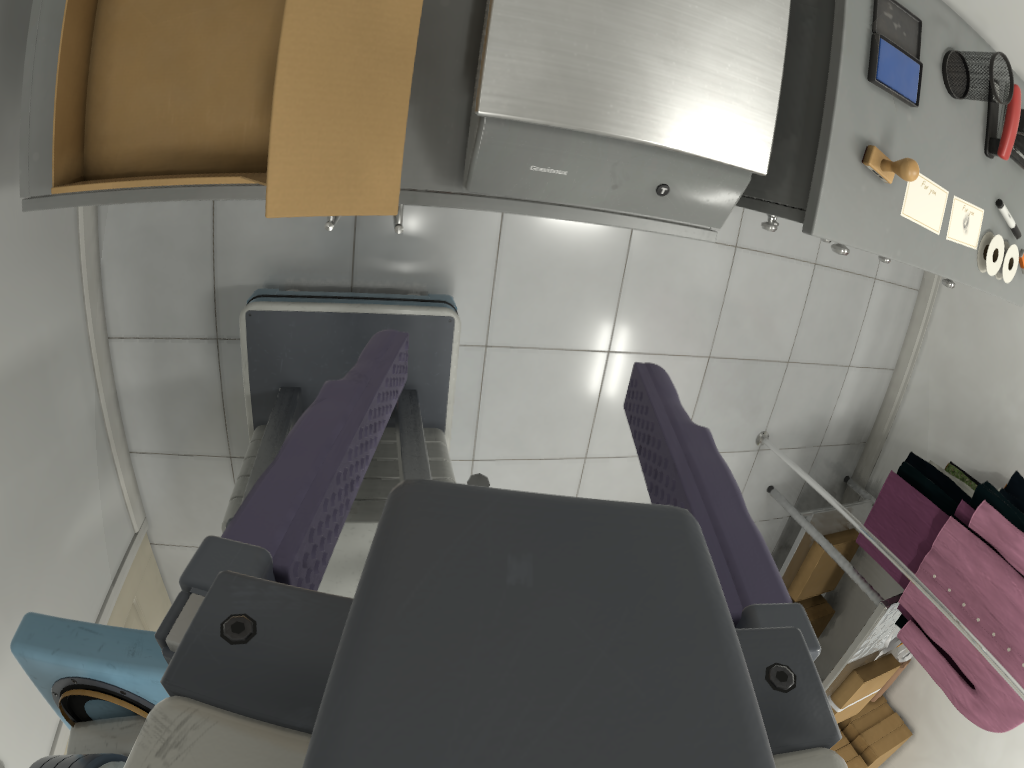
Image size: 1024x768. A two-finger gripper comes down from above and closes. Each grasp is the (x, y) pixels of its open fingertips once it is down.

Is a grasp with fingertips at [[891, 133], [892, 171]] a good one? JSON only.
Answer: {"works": false, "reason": "finger_hits_object"}

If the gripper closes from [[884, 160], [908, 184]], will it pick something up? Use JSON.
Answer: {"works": true}

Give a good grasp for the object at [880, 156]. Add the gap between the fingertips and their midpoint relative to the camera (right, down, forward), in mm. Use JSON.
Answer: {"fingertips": [[894, 184], [904, 153]], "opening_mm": 49, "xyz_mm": [504, -280, 523]}

